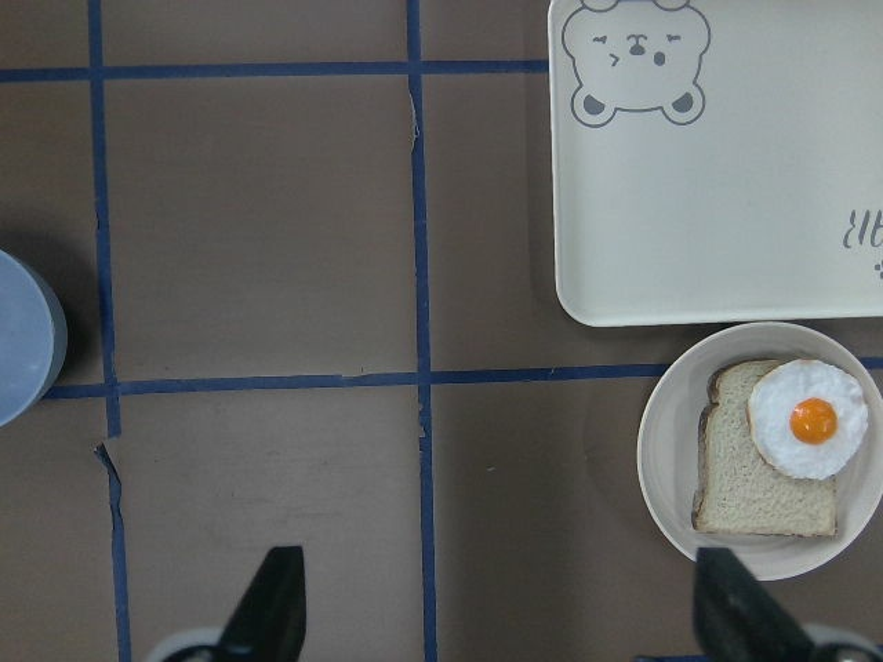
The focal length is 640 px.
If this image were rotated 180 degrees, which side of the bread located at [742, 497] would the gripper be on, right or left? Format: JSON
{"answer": "right"}
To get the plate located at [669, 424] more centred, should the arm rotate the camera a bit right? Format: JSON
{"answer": "yes"}
